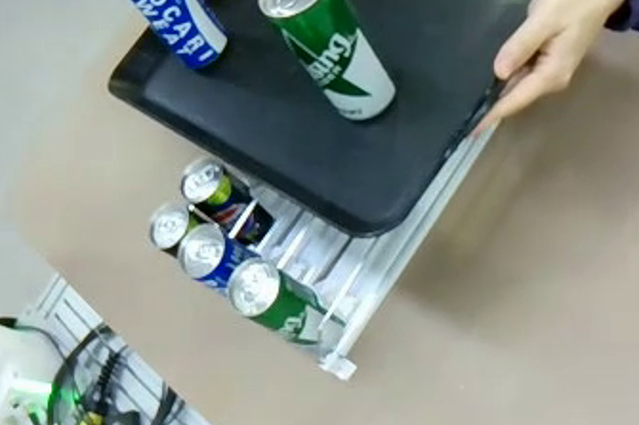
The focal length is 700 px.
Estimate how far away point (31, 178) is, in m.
1.03
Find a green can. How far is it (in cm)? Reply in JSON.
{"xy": [304, 0], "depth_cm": 44.0}
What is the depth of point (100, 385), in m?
0.97
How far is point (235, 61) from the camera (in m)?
0.65
